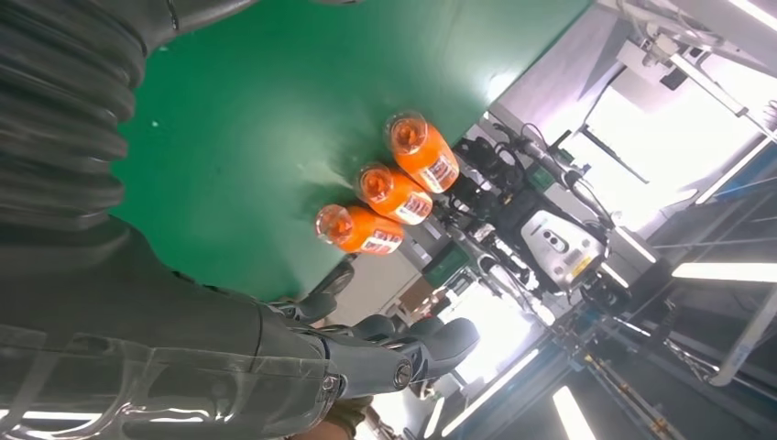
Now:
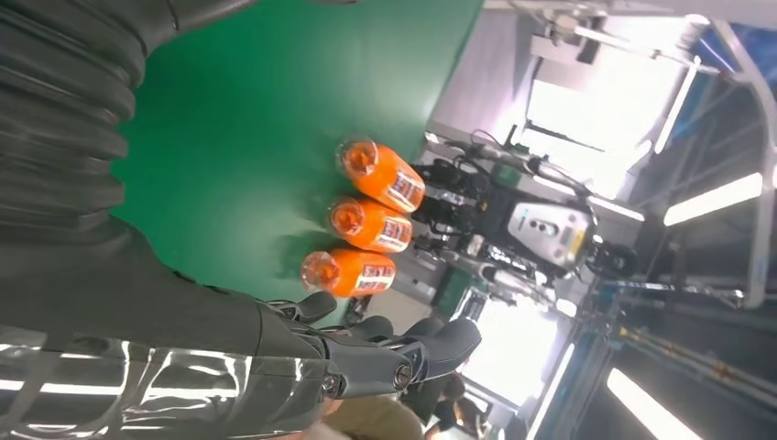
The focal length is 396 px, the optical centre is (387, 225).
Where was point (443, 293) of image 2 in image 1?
[438, 265]
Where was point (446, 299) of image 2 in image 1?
[439, 270]
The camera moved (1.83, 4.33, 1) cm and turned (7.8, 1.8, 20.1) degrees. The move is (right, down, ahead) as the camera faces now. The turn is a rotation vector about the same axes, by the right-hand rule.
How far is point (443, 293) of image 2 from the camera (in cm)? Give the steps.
Same point in image 1: (438, 265)
Lens distortion: small
With the camera's turn undone = (438, 265) rotated by (-7.8, -1.8, -20.1) degrees = (447, 301)
Disparity in y = 301 - 293 = 8 px, too small to triangulate
Depth ~ 270.4 cm
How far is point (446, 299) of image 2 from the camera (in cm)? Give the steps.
Same point in image 1: (439, 270)
Lens distortion: small
With the camera's turn undone = (439, 270) rotated by (-7.8, -1.8, -20.1) degrees = (450, 305)
Disparity in y = 305 - 299 = 6 px, too small to triangulate
Depth ~ 271.5 cm
